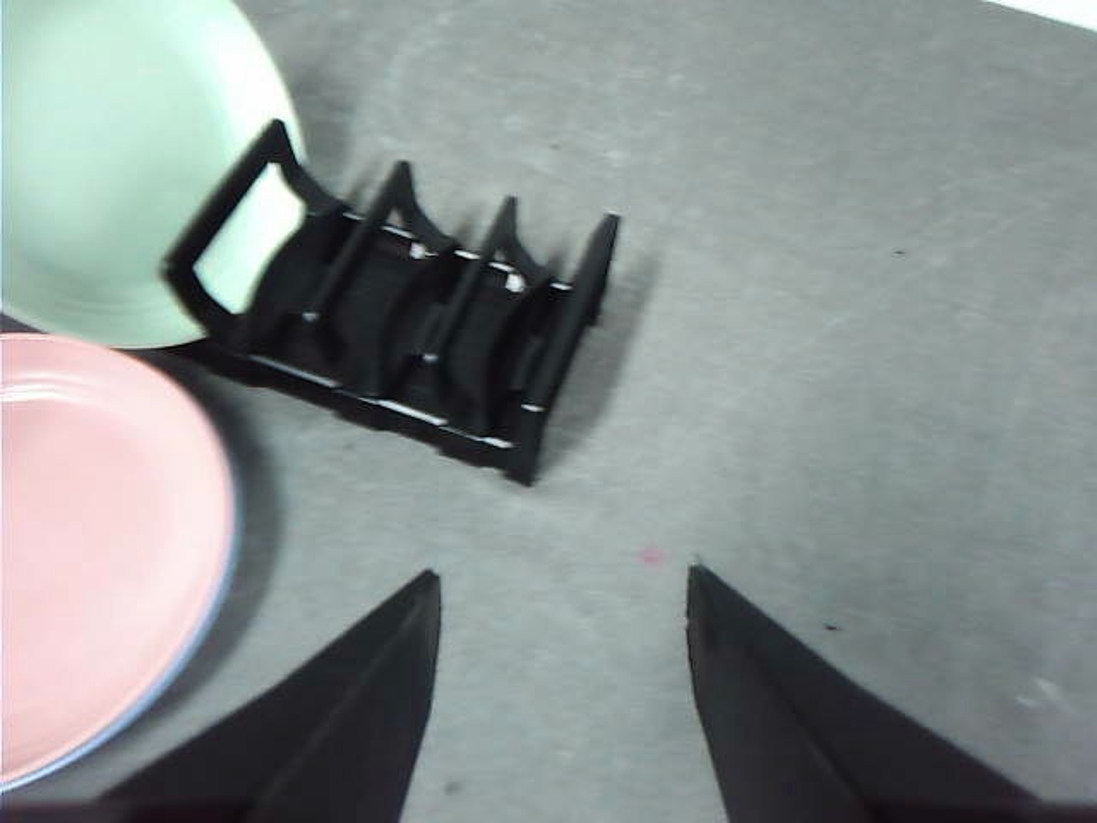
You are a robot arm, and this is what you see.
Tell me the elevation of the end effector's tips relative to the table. ~23.8 cm
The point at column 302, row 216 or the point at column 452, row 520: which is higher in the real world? The point at column 302, row 216
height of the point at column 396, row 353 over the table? ~2.0 cm
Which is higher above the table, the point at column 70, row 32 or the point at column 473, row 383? The point at column 70, row 32
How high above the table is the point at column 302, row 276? ~1.9 cm
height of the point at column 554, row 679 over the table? ~0.0 cm
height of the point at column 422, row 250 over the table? ~2.3 cm
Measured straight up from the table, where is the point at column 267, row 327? ~2.0 cm
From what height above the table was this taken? ~36.1 cm
